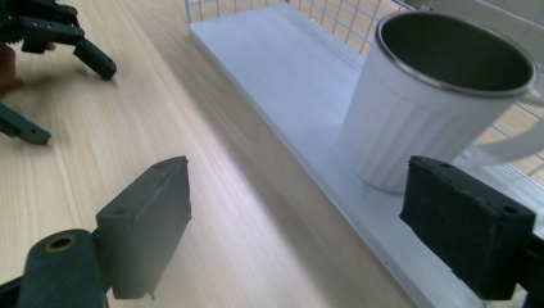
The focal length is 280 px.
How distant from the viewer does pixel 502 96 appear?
0.131 metres

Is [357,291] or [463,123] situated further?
[357,291]

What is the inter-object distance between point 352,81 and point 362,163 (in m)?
0.127

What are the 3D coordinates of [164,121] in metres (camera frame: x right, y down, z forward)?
(-0.101, -0.031, 0.265)

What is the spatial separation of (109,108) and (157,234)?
0.795 feet

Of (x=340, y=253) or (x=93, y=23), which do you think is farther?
(x=93, y=23)

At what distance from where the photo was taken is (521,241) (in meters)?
0.064

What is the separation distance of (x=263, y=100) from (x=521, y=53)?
7.32 inches

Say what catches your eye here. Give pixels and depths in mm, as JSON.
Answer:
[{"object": "mug", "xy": [424, 122], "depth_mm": 150}, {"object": "shelf", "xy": [289, 71], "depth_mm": 301}]

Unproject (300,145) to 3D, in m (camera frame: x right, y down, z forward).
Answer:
(0.025, -0.007, 0.235)

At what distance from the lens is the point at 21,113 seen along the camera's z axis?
259 mm

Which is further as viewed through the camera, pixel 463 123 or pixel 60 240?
pixel 463 123

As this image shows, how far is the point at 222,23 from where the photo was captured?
356 millimetres

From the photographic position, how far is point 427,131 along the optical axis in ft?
0.503

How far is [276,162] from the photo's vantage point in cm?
24.2

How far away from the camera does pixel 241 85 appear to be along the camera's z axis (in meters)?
0.280

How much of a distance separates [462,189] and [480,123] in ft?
0.317

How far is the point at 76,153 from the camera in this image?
0.773ft
